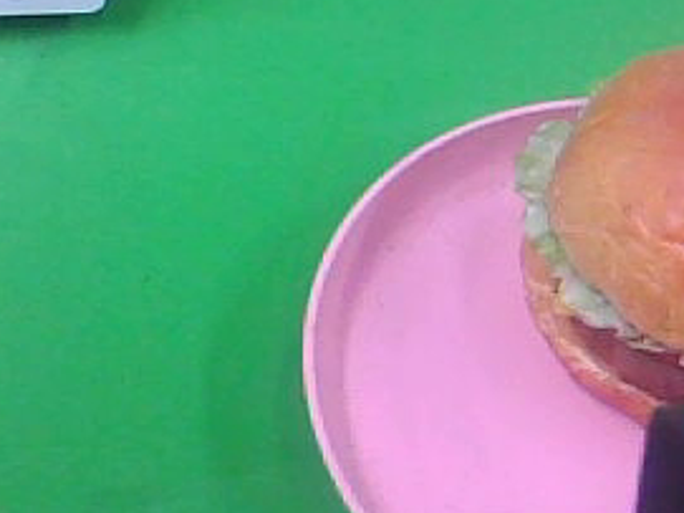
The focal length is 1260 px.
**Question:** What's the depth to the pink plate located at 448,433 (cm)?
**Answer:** 39.5 centimeters

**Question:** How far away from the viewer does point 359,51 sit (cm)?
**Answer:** 51.0 centimeters

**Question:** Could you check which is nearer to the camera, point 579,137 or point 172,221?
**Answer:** point 579,137

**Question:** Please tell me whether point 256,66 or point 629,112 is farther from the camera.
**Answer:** point 256,66

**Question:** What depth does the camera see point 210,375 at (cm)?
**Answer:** 42.0 centimeters

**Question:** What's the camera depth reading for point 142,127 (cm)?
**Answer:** 49.1 centimeters

